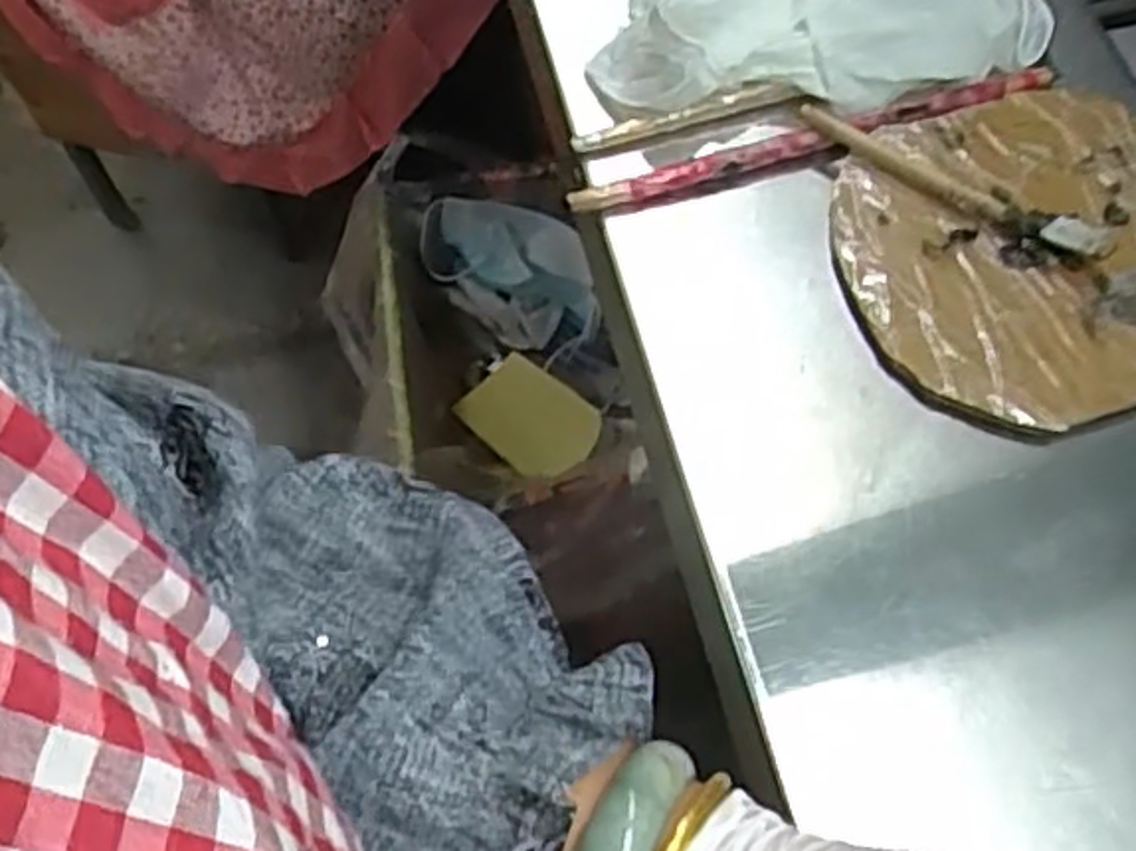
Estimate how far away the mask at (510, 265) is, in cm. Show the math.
Opposite edges: (426, 272), (590, 272)
Actual size ≈ 13.5 cm
Size in the image = 590 − 426 = 164 px
Focal length ≈ 1130 px
Distance from the camera = focal length × actual size ÷ size in the image = 1130 × 13.5 ÷ 164 = 93.0 cm
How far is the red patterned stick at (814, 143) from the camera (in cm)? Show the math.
Opposite edges: (571, 210), (1051, 73)
Actual size ≈ 20.5 cm
Size in the image = √((1051 − 571)² + (210 − 73)²) = 499 px
Distance from the camera = focal length × actual size ÷ size in the image = 1130 × 20.5 ÷ 499 = 46.4 cm
